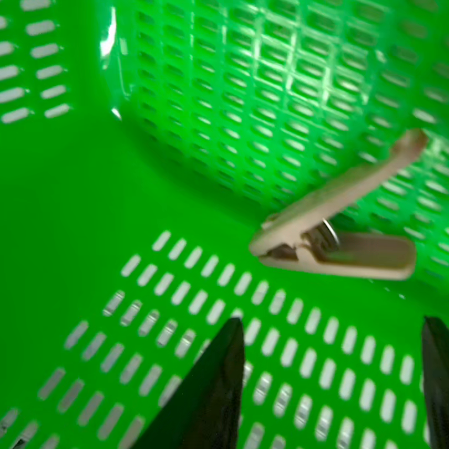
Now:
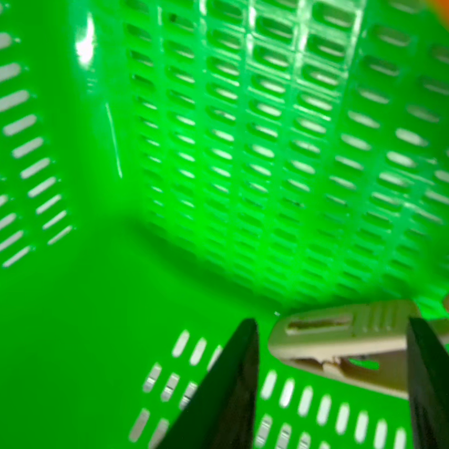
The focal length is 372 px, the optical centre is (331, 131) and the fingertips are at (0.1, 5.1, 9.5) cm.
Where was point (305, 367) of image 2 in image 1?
[282, 262]
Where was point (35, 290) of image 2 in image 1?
[29, 160]
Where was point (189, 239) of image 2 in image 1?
[178, 133]
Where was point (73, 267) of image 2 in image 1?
[67, 150]
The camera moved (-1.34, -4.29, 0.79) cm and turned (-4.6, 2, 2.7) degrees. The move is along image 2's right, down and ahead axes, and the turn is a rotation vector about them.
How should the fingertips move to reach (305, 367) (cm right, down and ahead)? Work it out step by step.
Same point in image 1: (282, 262)
Lens distortion: small
Without the rotation = (282, 262) rotated by (4.6, -2, -2.7) degrees = (276, 232)
Disparity in y = 232 - 367 = -135 px
Pixels from centre = 232 - 131 = 101 px
Depth = (focal length · move down - pixels from centre · move ahead) / disparity = (372 · (-4.29) - 101 · 0.79) / (-135) = (-1595.88 - 79.79) / (-135) = -1675.67 / (-135) = 12.4 cm
Right of the camera ≈ -0.9 cm
Down from the camera ≈ 7.4 cm
From the fingertips = (right, down, depth) - fingertips = (-0.9, 7.4, 12.4) - (0.1, 5.1, 9.5) = (-1.0, 2.3, 2.9) cm
Between the fingers? no
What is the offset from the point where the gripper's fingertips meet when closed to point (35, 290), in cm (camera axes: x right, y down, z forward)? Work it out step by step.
Same point in image 1: (29, 160)
Lens distortion: small
Without the rotation = (29, 160) rotated by (4.6, -2, -2.7) degrees = (9, 145)
Disparity in y = 145 - 290 = -145 px
Pixels from centre = 145 - 131 = 14 px
Depth = (focal length · move down - pixels from centre · move ahead) / disparity = (372 · (-4.29) - 14 · 0.79) / (-145) = (-1595.88 - 11.06) / (-145) = -1606.94 / (-145) = 11.1 cm
Right of the camera ≈ -8.9 cm
Down from the camera ≈ 4.4 cm
From the fingertips = (right, down, depth) - fingertips = (-8.9, 4.4, 11.1) - (0.1, 5.1, 9.5) = (-9.0, -0.7, 1.6) cm
Between the fingers? no
